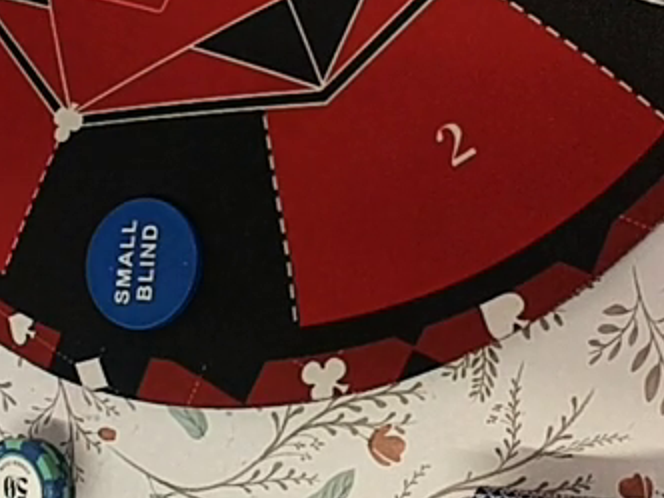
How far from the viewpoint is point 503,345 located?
205mm

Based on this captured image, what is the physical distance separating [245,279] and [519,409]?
100mm

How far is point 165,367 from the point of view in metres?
0.23

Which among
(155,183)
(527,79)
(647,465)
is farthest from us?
(155,183)

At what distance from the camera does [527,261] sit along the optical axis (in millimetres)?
205

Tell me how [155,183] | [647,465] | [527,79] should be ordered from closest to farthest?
1. [647,465]
2. [527,79]
3. [155,183]

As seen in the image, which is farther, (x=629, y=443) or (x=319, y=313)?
(x=319, y=313)

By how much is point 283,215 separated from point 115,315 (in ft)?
0.24

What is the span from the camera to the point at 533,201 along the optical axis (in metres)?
0.21

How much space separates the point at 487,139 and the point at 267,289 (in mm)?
88

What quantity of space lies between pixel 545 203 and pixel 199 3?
152 millimetres

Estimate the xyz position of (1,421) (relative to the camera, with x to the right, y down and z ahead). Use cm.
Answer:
(-13.8, 7.3, 25.7)

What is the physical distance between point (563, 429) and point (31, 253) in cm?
21.2

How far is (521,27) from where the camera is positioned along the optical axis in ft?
0.71

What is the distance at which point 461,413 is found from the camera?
8.11 inches

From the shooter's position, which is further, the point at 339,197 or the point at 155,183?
the point at 155,183

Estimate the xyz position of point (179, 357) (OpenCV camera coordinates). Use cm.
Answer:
(-5.3, 3.8, 23.3)

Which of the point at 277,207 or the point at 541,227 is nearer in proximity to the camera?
the point at 541,227

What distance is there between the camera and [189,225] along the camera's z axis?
0.24 meters

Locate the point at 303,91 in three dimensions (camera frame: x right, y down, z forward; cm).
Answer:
(-1.0, -5.5, 23.5)

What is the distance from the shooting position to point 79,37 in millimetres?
271

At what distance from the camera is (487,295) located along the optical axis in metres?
0.21

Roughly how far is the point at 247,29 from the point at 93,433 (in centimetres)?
16.5
